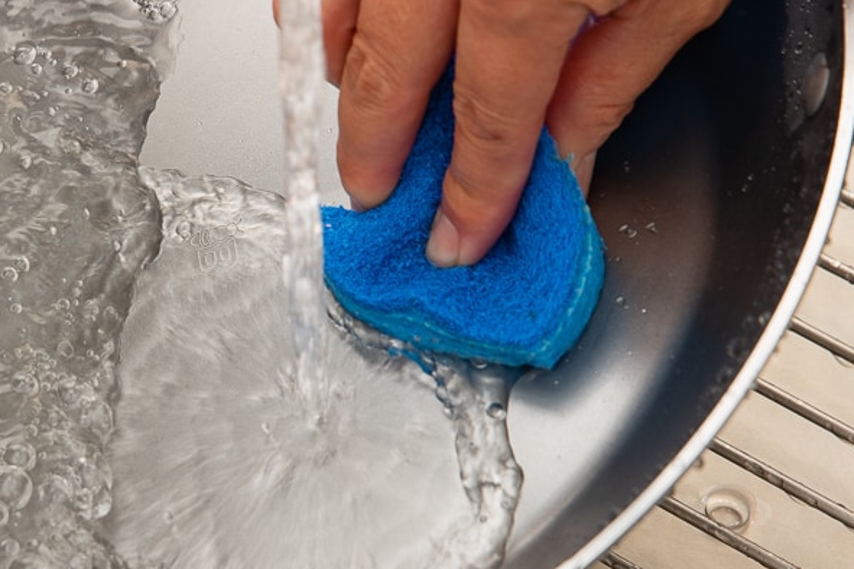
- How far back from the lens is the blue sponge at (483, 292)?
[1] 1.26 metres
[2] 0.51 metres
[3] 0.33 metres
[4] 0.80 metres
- [2] 0.51 metres
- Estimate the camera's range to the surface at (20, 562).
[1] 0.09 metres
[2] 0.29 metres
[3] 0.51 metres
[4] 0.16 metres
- [3] 0.51 metres
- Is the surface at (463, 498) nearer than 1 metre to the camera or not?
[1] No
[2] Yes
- [2] Yes
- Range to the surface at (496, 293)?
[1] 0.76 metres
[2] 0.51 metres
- [2] 0.51 metres
